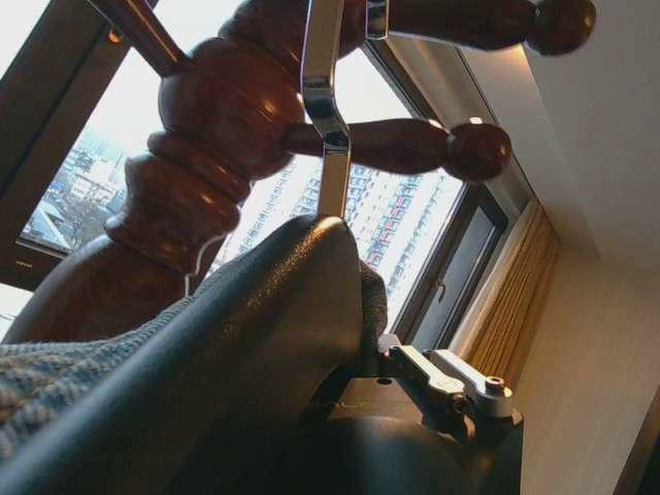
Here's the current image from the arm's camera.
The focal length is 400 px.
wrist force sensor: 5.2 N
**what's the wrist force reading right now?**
5.2 N

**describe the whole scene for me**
A polished reddish-brown turned wooden post with rounded pegs leans across the view, with a dark curved piece on a shiny metal hook and some grey woven fabric in front of it. Behind are dark-framed windows looking out on tall buildings, with a tan curtain to the right. Part of the gripper shows at the bottom, and the view is tilted.

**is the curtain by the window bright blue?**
No, it's tan.

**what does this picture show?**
A tilted close-up of a glossy wooden stand with pegs and something dark hanging on a metal hook, in a room with windows onto a city.

**How far apart, point to point, are point (621,306) and the reddish turned post at (195,155)? (in feet) Leave out the unit.**
8.6

